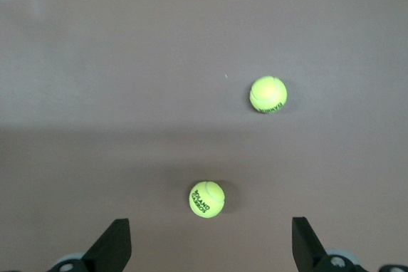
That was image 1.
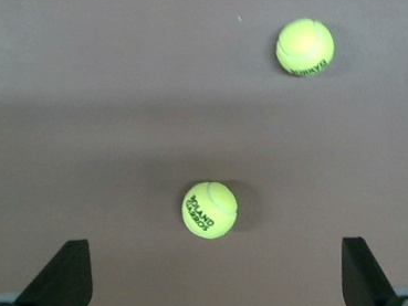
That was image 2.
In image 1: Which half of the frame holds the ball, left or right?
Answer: right
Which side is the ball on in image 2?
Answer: right
